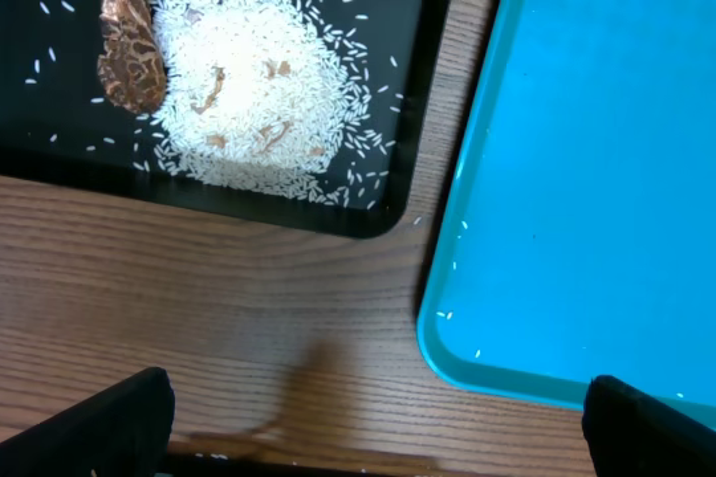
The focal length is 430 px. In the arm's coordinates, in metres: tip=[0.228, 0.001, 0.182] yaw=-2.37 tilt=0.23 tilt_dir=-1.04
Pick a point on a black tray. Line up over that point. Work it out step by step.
Black tray: pixel (3, 146)
Spot straight below the gripper: (363, 232)
Offset right in the image: about -0.216 m
Offset up in the image: about 0.049 m
Image right, in the arm's axes = (cos(yaw), sin(yaw)) = (cos(-2.37), sin(-2.37)) = (-0.717, -0.697)
Image up, in the arm's axes = (-sin(yaw), cos(yaw)) = (0.697, -0.717)
Move = offset right * image right + offset up * image up = -0.216 * (-0.717, -0.697) + 0.049 * (0.697, -0.717) = (0.189, 0.115) m
New position = tip + move = (0.228, 0.001) + (0.189, 0.115) = (0.417, 0.116) m
Length of the move = sqrt(0.189^2 + 0.115^2) = 0.221 m
Lined up to begin with (within 0.02 m)? 0.221 >= 0.02, so no
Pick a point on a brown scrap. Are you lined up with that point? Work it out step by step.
Brown scrap: pixel (222, 77)
Spot straight below the gripper: (363, 232)
Offset right in the image: about -0.081 m
Offset up in the image: about 0.089 m
Image right, in the arm's axes = (cos(yaw), sin(yaw)) = (cos(-2.37), sin(-2.37)) = (-0.717, -0.697)
Image up, in the arm's axes = (-sin(yaw), cos(yaw)) = (0.697, -0.717)
Move = offset right * image right + offset up * image up = -0.081 * (-0.717, -0.697) + 0.089 * (0.697, -0.717) = (0.120, -0.007) m
New position = tip + move = (0.228, 0.001) + (0.120, -0.007) = (0.348, -0.006) m
Length of the move = sqrt(0.120^2 + (-0.007)^2) = 0.120 m
Lined up (within 0.02 m)? 0.120 >= 0.02, so no
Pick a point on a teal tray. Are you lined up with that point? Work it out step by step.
Teal tray: pixel (619, 263)
Spot straight below the gripper: (363, 232)
Offset right in the image: about 0.176 m
Offset up in the image: about -0.027 m
Image right, in the arm's axes = (cos(yaw), sin(yaw)) = (cos(-2.37), sin(-2.37)) = (-0.717, -0.697)
Image up, in the arm's axes = (-sin(yaw), cos(yaw)) = (0.697, -0.717)
Move = offset right * image right + offset up * image up = 0.176 * (-0.717, -0.697) + (-0.027) * (0.697, -0.717) = (-0.145, -0.103) m
New position = tip + move = (0.228, 0.001) + (-0.145, -0.103) = (0.083, -0.102) m
Length of the move = sqrt((-0.145)^2 + (-0.103)^2) = 0.178 m
Lined up (within 0.02 m)? 0.178 >= 0.02, so no
